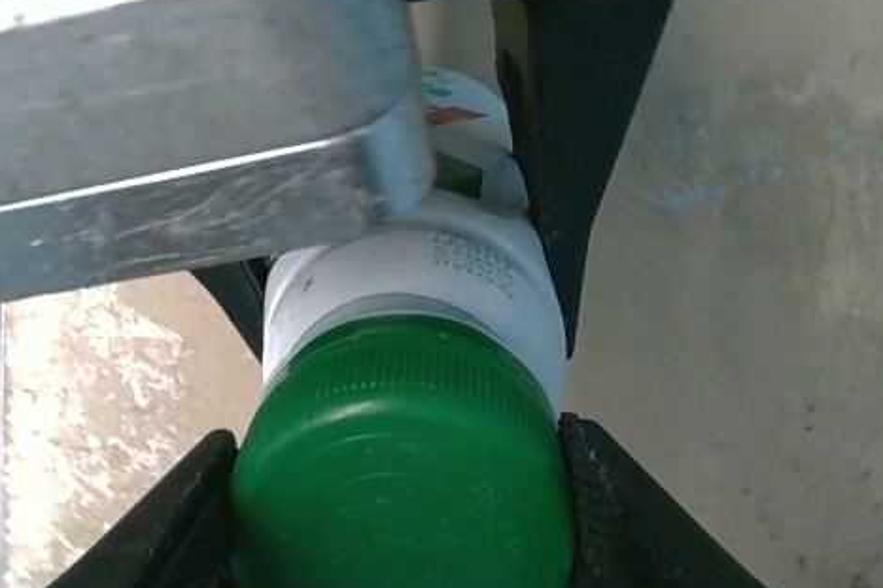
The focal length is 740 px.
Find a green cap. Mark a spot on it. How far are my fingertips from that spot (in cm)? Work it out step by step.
Where the fingertips would meet: pixel (403, 463), depth ≈ 9.6 cm
Green cap: pixel (405, 532), depth ≈ 7.9 cm
Forward = object depth - fingertip depth = 7.9 - 9.6 = -1.7 cm
Right of the fingertips ≈ 0.0 cm
Down from the fingertips ≈ 0.2 cm
Distance = √(forward² + right² + down²) = √((-1.7)² + 0.0² + 0.2²) = 1.7 cm
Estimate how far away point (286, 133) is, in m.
0.046
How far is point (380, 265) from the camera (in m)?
0.105
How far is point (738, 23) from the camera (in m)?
0.296
